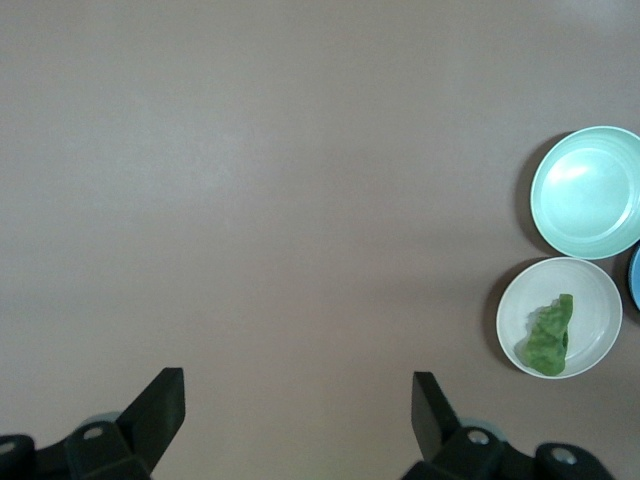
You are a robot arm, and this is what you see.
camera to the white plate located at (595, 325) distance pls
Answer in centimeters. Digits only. 61.8
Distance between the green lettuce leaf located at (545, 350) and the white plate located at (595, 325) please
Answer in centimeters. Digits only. 10.0
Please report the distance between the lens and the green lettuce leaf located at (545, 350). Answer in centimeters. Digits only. 59.9
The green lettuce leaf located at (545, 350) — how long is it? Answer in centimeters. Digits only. 11.0
